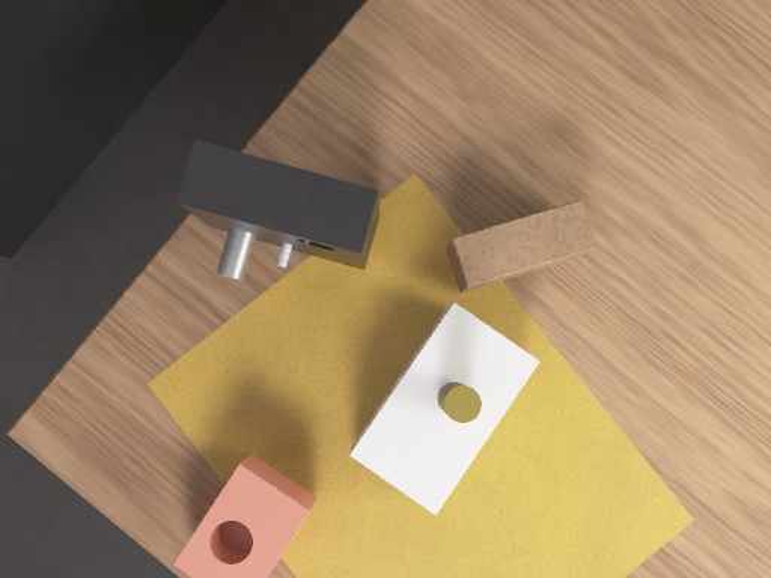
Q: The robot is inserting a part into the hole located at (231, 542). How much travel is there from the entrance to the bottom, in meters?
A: about 0.032 meters
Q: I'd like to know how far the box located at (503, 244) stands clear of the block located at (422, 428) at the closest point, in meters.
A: about 0.013 meters
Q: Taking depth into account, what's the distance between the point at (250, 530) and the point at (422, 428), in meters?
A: about 0.122 meters
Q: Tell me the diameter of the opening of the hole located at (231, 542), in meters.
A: about 0.026 meters
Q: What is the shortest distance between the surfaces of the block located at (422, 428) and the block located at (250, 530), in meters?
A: about 0.042 meters
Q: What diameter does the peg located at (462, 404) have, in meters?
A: about 0.020 meters
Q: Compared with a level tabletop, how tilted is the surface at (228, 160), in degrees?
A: about 0 deg
